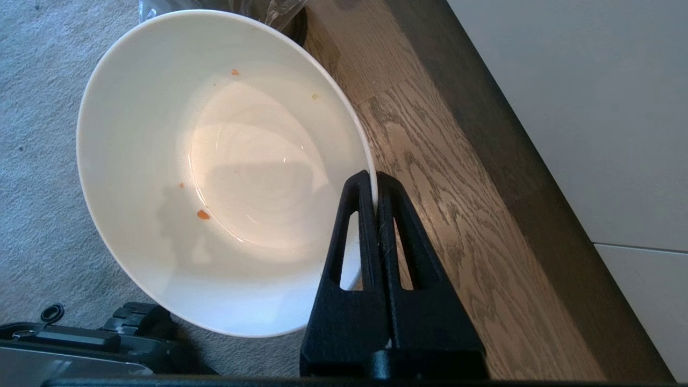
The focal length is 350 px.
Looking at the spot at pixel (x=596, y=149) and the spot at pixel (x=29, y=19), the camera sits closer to the spot at pixel (x=596, y=149).
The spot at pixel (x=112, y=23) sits 0.678 meters from the camera.
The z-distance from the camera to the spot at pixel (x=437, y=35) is 0.677 meters.
